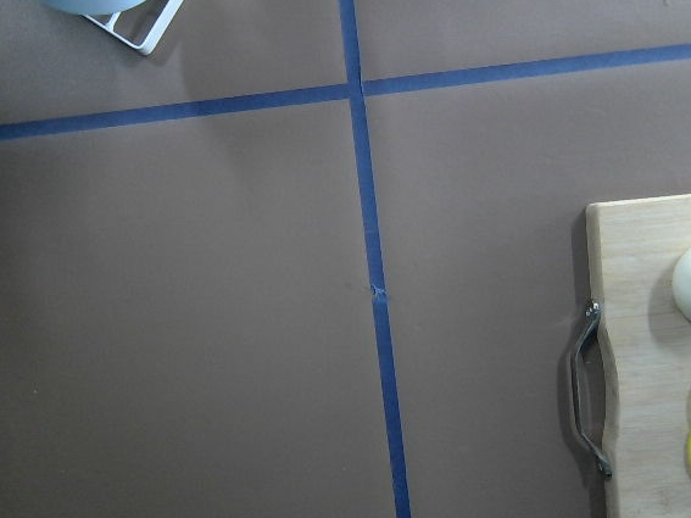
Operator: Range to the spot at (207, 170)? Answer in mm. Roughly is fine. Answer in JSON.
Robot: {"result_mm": 367}
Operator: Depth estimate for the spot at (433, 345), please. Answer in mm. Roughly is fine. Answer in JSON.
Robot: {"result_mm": 373}
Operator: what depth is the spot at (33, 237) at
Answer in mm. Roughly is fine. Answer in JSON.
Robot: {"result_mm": 368}
